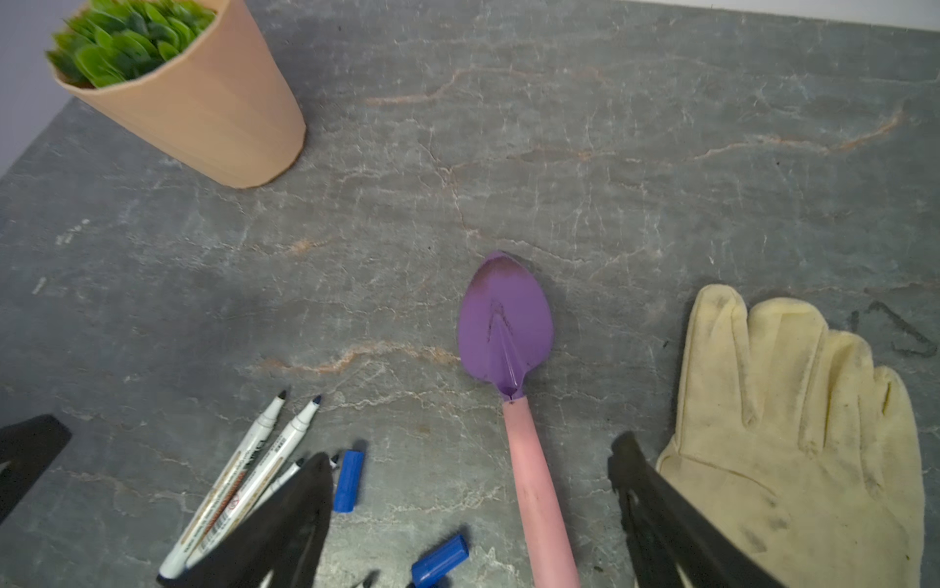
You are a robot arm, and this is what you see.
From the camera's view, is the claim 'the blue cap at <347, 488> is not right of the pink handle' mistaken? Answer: no
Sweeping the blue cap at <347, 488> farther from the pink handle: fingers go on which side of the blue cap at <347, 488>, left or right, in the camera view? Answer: right
